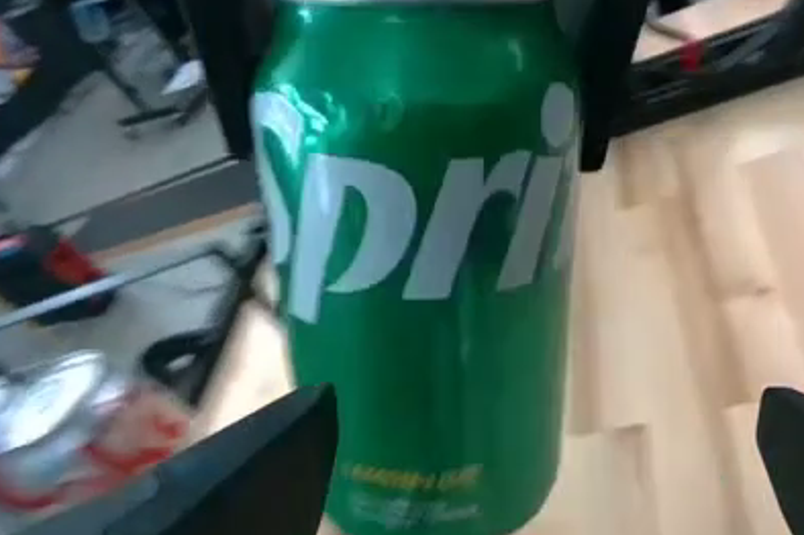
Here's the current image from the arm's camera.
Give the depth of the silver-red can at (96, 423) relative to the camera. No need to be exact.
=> 12 inches.
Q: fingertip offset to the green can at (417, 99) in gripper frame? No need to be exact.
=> 1 inch left, 2 inches up and 1 inch forward, gripper frame.
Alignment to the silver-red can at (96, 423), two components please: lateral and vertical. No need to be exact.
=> Slide 7 inches left and 4 inches down.
